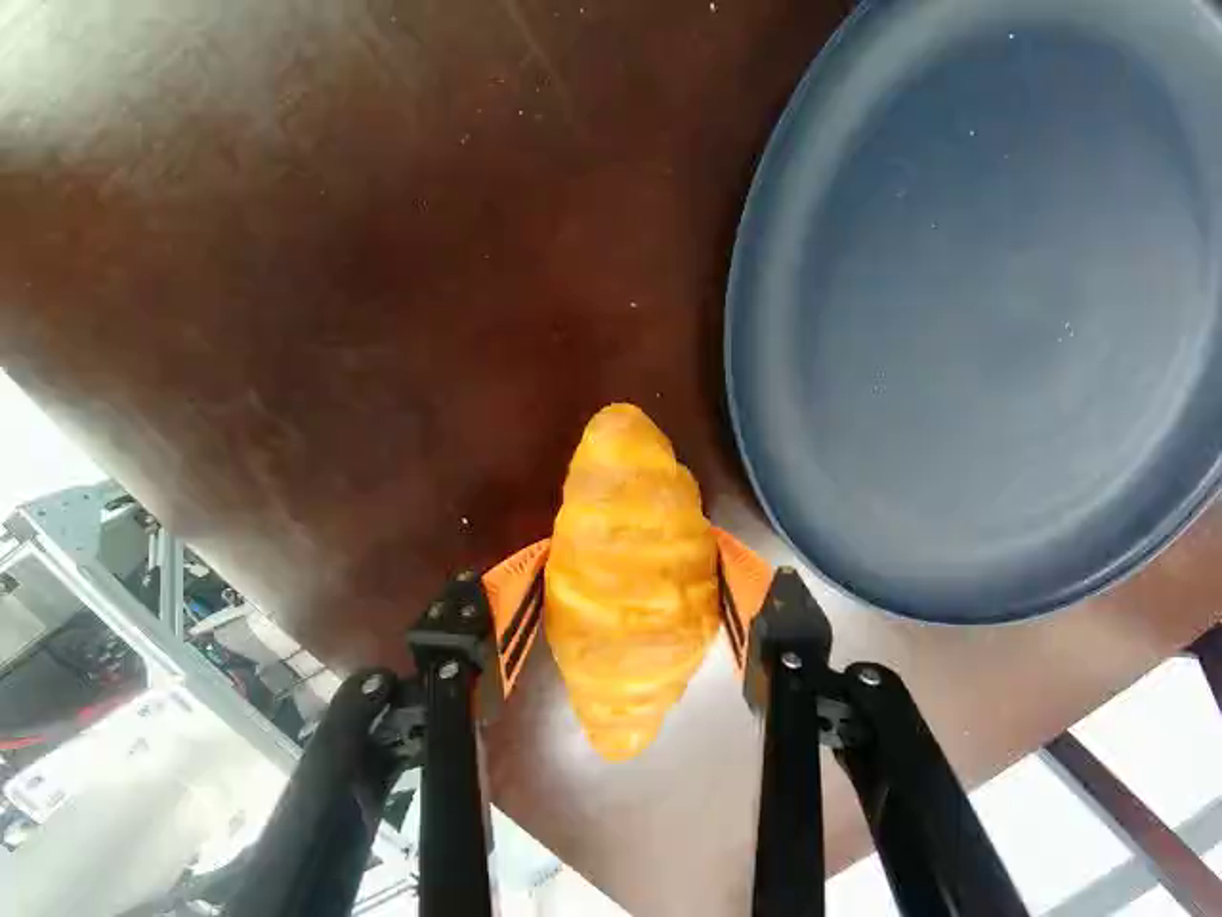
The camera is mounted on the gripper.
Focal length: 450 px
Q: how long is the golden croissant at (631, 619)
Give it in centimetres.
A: around 13.4 cm
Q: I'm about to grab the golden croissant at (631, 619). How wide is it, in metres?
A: around 0.060 m
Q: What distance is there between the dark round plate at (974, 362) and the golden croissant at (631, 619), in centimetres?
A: around 17.4 cm
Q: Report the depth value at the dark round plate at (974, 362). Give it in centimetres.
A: around 18.5 cm
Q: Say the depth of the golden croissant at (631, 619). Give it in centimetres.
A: around 14.8 cm
